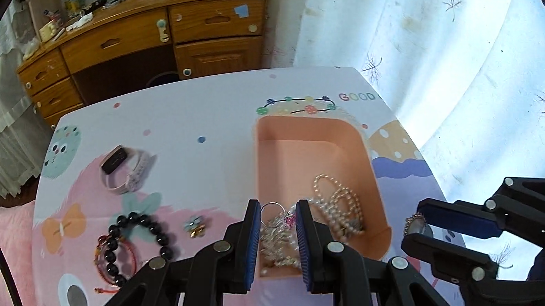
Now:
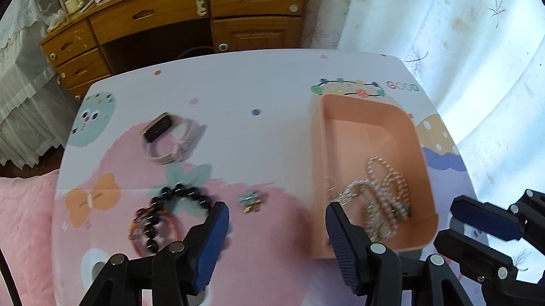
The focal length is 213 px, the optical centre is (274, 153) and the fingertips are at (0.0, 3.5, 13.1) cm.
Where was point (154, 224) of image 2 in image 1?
[113, 249]
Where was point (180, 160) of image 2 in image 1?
[133, 190]
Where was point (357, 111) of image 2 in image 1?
[300, 129]
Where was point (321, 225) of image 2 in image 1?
[261, 247]
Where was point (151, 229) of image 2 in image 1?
[110, 255]
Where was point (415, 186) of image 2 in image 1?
[366, 200]
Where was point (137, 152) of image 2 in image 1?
[97, 183]
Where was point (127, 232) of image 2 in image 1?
[92, 257]
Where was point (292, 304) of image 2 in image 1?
out of view
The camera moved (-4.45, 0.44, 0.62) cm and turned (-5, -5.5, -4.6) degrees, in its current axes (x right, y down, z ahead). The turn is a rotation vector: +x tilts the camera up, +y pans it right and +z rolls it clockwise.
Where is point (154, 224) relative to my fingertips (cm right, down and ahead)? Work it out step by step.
In image 1: (113, 249)
Lens distortion: too large to triangulate
Depth ~ 17.9 cm
Right of the camera ~ -12.0 cm
Down from the camera ~ 7.0 cm
Offset = (right, down, depth) - fingertips = (-12.0, 7.0, 17.9) - (0.0, 3.5, 13.1) = (-12.0, 3.5, 4.8) cm
Would the fingertips close on that exact spot? no
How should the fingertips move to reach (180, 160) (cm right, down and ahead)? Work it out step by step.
In image 1: (133, 190)
Lens distortion: too large to triangulate
Depth ~ 23.2 cm
Right of the camera ~ -11.0 cm
Down from the camera ~ 0.8 cm
Offset = (right, down, depth) - fingertips = (-11.0, 0.8, 23.2) - (0.0, 3.5, 13.1) = (-11.0, -2.7, 10.1) cm
Would the fingertips close on that exact spot? no
